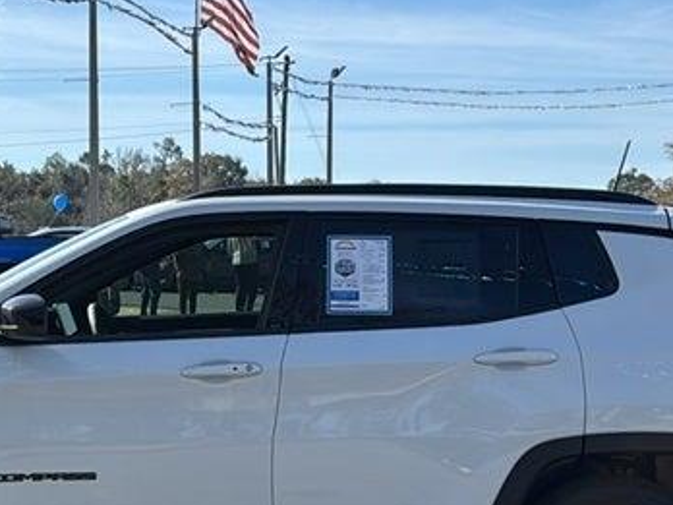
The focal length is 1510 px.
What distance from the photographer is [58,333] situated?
17.4 ft

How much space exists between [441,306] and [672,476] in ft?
3.74

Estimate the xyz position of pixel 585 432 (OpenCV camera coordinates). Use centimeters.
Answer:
(86, 63, 528)

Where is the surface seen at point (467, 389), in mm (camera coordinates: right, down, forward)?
(448, 476, 5247)

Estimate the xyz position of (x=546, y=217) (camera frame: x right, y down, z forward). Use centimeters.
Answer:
(75, -12, 554)

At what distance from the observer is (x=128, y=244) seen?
542cm

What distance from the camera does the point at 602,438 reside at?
5.29m

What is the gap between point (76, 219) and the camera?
6213cm

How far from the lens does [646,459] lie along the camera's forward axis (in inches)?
221

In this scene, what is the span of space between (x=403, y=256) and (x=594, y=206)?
761mm

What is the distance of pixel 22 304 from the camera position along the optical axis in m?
5.15

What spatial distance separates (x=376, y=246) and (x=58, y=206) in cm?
2827

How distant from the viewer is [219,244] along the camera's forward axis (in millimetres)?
5496

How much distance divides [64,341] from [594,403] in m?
1.86

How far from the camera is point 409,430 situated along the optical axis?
522cm

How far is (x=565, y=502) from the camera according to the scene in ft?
17.4
